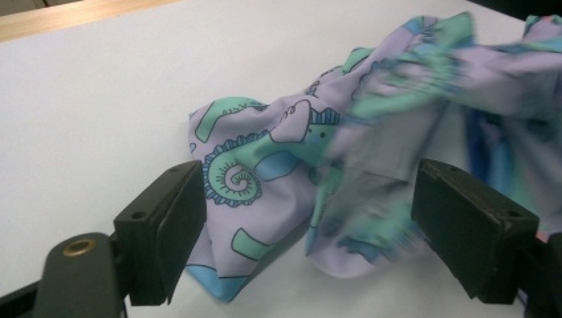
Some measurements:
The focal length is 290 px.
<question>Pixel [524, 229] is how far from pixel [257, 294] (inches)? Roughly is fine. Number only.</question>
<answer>4</answer>
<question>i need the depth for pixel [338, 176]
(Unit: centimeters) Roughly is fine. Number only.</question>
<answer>11</answer>
